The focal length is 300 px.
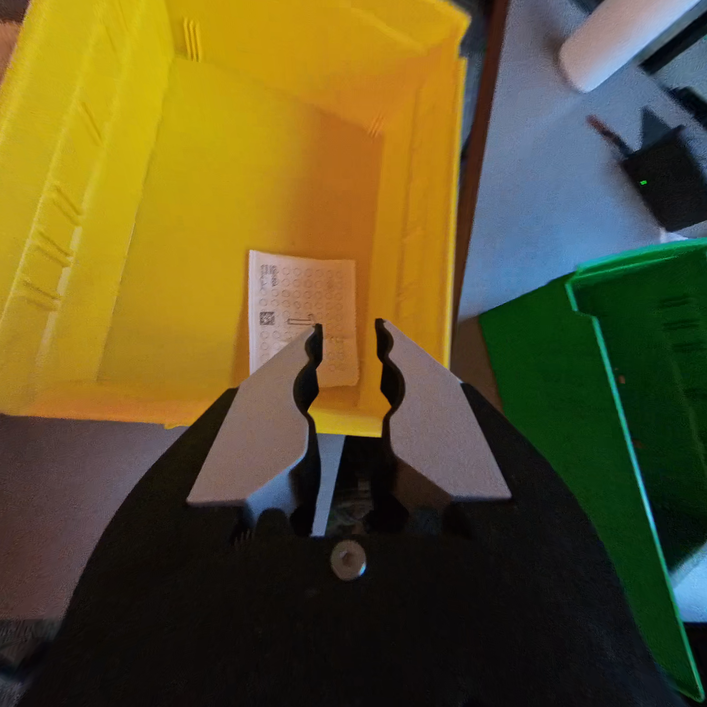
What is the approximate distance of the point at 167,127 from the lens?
224 mm

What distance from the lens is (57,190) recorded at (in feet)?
0.46

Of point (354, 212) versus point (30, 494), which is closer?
point (30, 494)

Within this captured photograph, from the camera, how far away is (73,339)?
16.3 cm

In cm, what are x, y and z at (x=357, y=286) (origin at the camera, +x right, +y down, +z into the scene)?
(0.3, -5.9, 26.3)

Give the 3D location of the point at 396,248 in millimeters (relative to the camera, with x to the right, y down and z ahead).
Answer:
(33, -81, 229)

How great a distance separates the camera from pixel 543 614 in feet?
0.14

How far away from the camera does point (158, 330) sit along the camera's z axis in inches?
8.10

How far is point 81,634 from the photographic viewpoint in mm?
45

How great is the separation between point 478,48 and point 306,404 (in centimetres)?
52.3

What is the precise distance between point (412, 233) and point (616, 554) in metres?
0.27

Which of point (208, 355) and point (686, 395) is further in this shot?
point (686, 395)

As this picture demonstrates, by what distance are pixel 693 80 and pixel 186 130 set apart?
3330 mm

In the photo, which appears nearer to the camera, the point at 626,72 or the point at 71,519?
the point at 71,519

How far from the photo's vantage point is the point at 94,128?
0.16 meters

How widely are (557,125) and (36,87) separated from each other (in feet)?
1.61

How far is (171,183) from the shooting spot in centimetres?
22.0
